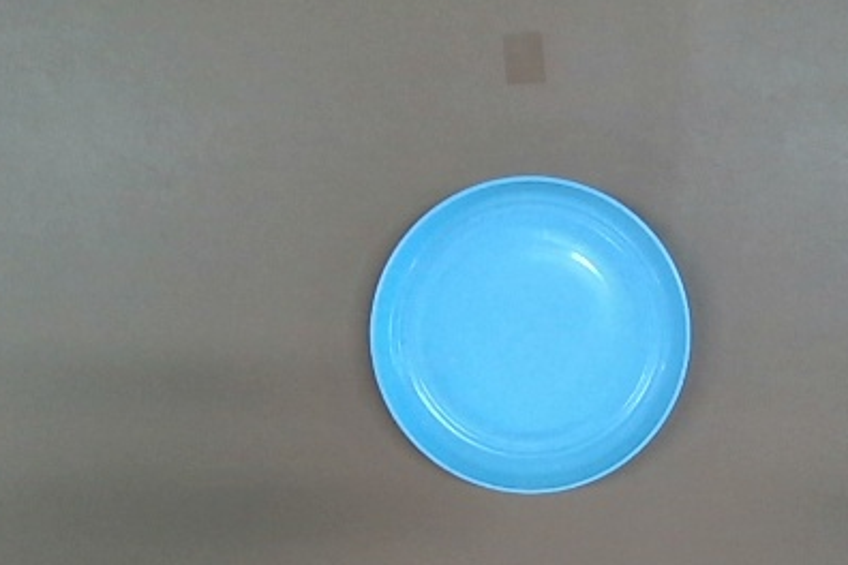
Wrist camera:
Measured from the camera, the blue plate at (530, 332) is 0.54 m away.
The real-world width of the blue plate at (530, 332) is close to 0.20 m.
